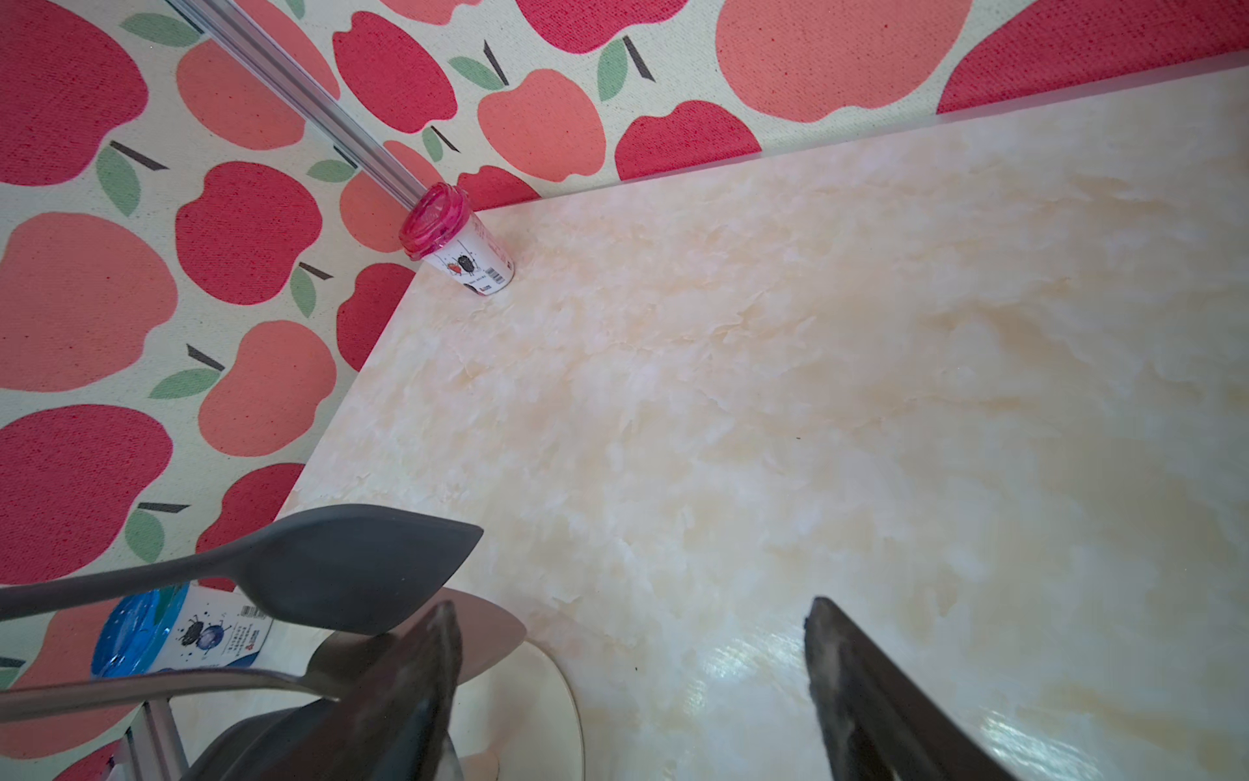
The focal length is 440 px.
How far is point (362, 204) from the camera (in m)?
0.71
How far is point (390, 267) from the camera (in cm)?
75.3
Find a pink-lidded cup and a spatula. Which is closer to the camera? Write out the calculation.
Pink-lidded cup: pixel (444, 234), depth: about 47.0 cm
Spatula: pixel (340, 567), depth: about 18.2 cm
Compare the depths: 18.2 < 47.0
Closer: spatula
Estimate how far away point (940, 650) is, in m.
0.21
